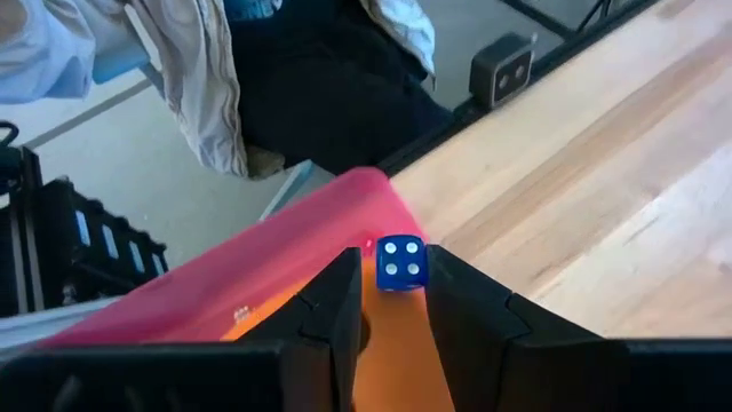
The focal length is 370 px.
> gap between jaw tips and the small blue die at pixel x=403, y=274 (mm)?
About 7 millimetres
